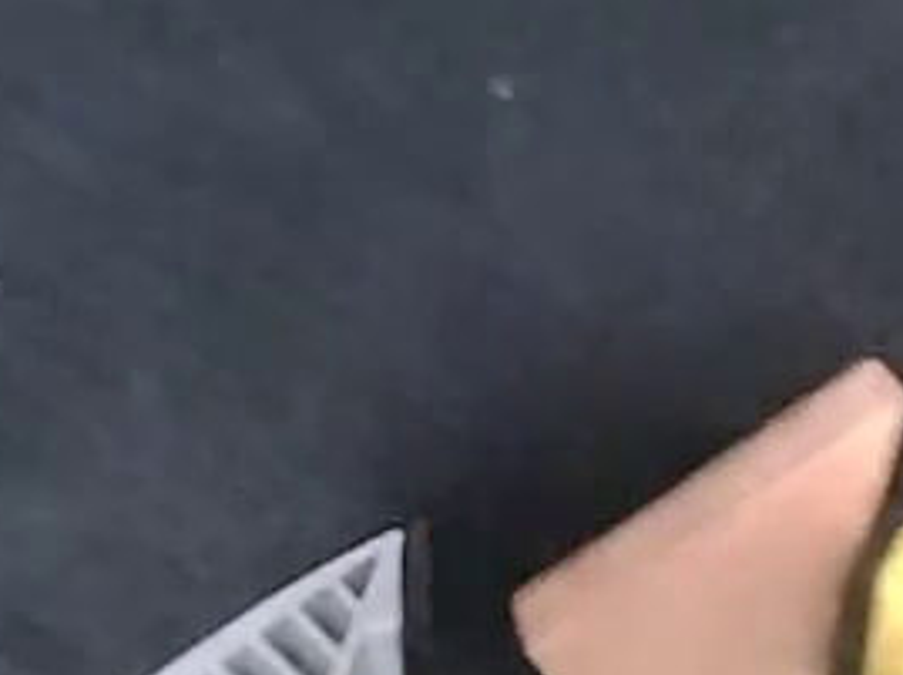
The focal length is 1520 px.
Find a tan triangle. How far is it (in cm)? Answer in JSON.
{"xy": [686, 629], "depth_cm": 12.1}
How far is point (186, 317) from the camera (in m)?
0.113
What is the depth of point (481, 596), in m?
0.123
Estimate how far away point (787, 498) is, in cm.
11.7
